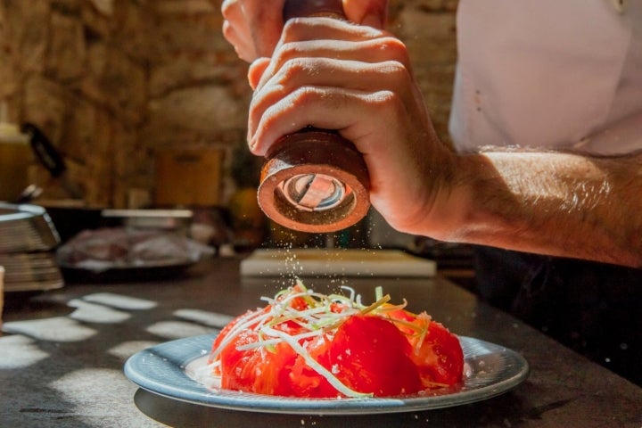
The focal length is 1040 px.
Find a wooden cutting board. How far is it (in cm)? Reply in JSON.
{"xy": [335, 263], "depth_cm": 141.9}
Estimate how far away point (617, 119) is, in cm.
100.8
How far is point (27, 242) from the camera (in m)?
0.96
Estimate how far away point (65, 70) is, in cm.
181.3
